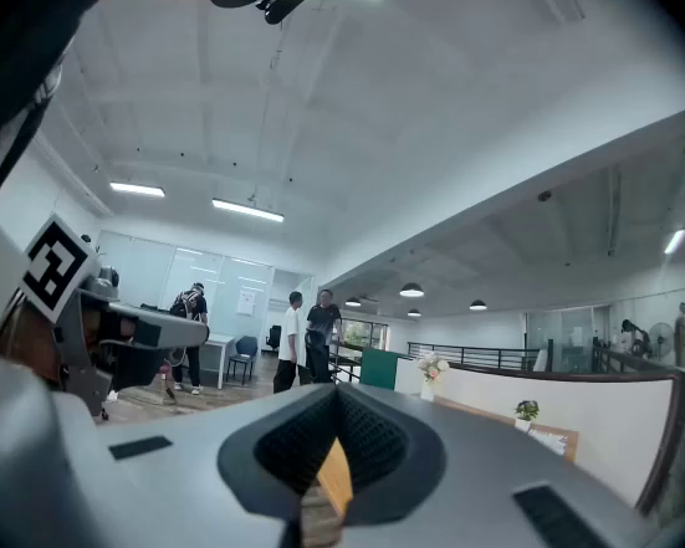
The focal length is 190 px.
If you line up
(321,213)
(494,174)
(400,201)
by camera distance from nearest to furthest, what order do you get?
(494,174), (400,201), (321,213)

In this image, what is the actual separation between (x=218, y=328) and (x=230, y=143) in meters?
3.38

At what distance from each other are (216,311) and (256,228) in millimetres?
1985

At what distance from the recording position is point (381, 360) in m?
1.73

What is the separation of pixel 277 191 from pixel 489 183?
3.42m

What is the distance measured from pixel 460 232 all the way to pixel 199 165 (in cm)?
542.5

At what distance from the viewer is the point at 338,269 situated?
3532 millimetres

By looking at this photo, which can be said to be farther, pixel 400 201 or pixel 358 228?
pixel 358 228

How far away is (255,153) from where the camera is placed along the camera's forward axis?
2727mm

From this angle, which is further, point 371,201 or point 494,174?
point 371,201

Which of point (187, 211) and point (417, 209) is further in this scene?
point (187, 211)

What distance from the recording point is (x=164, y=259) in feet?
9.88

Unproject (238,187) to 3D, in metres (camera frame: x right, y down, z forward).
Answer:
(-2.042, -1.751, 3.262)

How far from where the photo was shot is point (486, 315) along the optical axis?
5074mm

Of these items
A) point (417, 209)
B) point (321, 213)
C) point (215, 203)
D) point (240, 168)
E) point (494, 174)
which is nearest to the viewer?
point (494, 174)

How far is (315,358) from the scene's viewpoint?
1628 millimetres

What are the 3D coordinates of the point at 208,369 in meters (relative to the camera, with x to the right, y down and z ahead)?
(-2.484, 1.733, 2.732)

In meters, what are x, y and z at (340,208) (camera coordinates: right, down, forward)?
(-0.047, -1.335, 3.701)

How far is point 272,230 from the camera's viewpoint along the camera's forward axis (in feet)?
13.37

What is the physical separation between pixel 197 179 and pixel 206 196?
575 millimetres

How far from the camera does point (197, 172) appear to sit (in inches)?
110.89

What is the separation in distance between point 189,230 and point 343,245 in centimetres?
334.5

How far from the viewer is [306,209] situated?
386.7cm
